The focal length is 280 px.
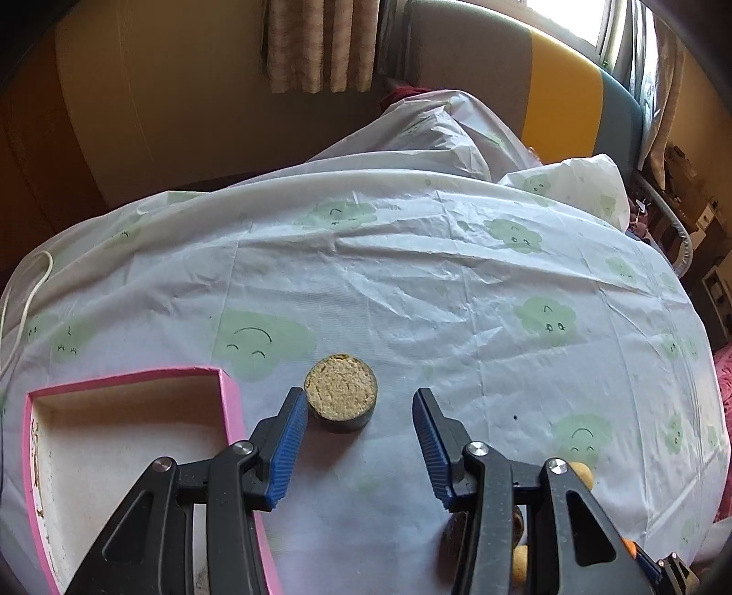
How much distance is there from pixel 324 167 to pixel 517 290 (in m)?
0.26

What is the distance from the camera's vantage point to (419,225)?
223mm

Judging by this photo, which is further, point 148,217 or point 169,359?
point 148,217

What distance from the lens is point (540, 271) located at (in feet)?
0.70

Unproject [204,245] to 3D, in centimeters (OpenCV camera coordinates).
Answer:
(-12.4, -5.9, 19.4)

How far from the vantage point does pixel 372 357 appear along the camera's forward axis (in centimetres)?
16.4

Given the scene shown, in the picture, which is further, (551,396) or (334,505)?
(551,396)

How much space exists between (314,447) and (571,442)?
169 millimetres

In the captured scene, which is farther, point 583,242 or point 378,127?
point 378,127

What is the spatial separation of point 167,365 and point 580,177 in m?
0.65

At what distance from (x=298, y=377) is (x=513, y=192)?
0.31 metres

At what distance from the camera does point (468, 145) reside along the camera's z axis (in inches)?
14.73

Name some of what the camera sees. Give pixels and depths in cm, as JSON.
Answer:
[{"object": "pink tray", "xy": [230, 403], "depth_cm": 12.2}]

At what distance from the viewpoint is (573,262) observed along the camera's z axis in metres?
0.23

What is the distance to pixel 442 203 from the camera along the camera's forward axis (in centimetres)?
24.3

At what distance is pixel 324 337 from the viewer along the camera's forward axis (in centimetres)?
16.9

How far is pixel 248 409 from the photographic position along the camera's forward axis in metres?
0.14

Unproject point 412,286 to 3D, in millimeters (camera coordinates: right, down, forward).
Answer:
(36, -22, 191)
